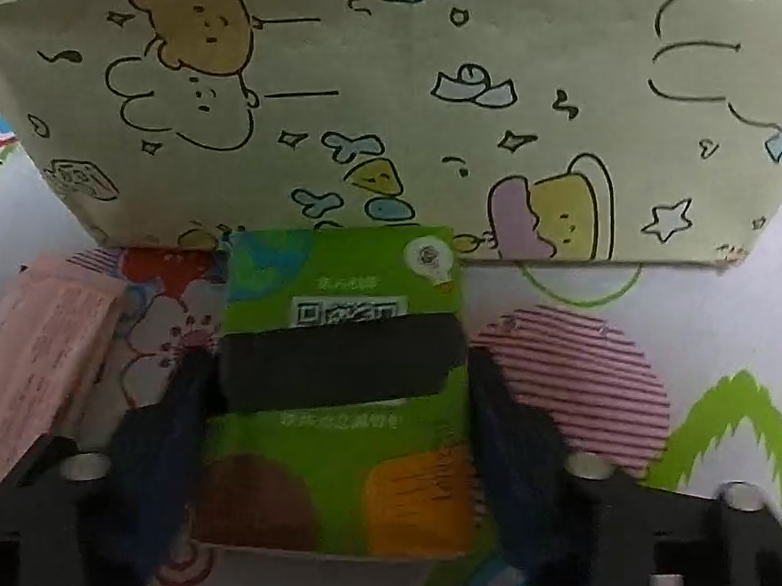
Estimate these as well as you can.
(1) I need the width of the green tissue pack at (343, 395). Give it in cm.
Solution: 4.6
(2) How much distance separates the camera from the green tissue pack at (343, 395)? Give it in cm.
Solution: 9.8
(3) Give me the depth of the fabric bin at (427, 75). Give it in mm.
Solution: 94
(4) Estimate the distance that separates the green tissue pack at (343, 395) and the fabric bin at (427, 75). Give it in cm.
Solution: 6.0
